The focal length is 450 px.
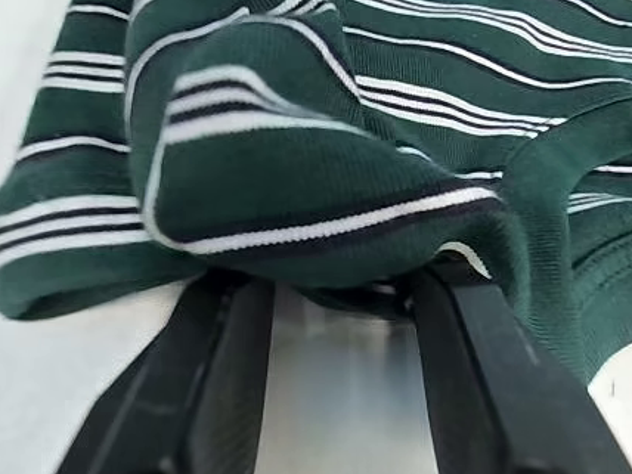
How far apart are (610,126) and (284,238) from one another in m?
0.12

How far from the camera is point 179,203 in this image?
0.07 meters

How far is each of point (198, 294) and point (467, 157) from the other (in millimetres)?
86

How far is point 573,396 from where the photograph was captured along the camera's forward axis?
57 mm

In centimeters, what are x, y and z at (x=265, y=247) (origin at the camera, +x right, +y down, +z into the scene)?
(-0.8, 0.2, 7.1)

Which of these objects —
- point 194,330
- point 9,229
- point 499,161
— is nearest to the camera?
point 194,330

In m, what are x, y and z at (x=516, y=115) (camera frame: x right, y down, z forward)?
(0.059, -0.036, 0.132)

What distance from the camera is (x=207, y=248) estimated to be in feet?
0.24

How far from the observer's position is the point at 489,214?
0.256 feet

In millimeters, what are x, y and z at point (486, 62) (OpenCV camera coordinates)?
(53, -54, 139)

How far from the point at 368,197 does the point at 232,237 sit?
0.87 inches

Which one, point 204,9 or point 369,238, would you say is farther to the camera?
point 204,9

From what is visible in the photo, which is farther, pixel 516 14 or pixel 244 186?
pixel 516 14

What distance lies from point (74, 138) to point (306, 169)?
0.188ft

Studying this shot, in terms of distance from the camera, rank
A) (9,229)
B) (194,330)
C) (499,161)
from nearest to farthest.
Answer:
(194,330), (9,229), (499,161)

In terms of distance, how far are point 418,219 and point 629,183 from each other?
0.316 ft

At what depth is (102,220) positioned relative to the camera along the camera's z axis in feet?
0.28

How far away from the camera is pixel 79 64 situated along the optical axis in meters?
0.11

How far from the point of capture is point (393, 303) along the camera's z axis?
0.290 ft

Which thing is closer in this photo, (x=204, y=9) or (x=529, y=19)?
(x=204, y=9)

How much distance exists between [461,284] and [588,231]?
6.4 cm

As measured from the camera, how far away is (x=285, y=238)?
71mm

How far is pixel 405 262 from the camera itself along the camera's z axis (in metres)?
0.07
